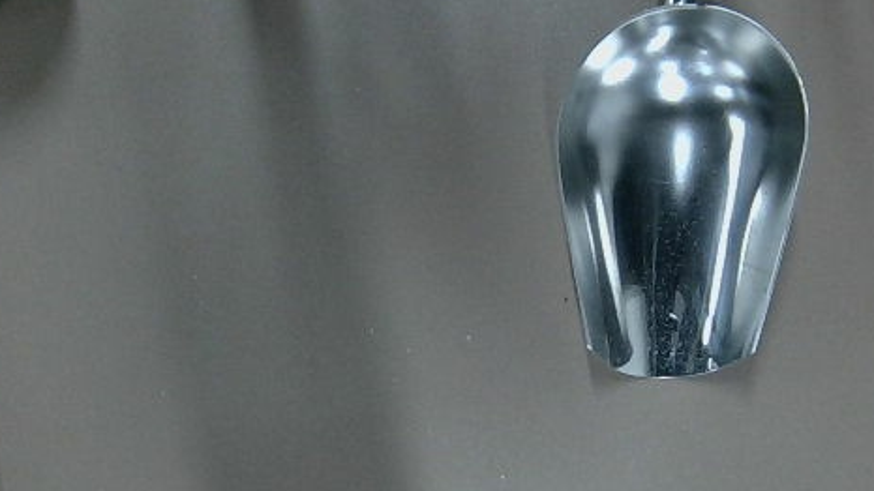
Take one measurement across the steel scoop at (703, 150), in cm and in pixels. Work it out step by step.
Physical span: about 9.6 cm
Endpoints: (557, 150), (805, 150)
Span in pixels = 805 - 557 = 248 px
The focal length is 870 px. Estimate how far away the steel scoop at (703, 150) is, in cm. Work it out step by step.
Distance from the camera = focal length * physical span / span in pixels = 870 * 9.6 / 248 = 33.7 cm
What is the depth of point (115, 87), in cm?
38.5
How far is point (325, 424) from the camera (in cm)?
38.5
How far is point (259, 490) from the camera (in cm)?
38.8
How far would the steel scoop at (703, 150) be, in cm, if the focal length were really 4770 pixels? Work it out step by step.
Distance from the camera = focal length * physical span / span in pixels = 4770 * 9.6 / 248 = 184.6 cm
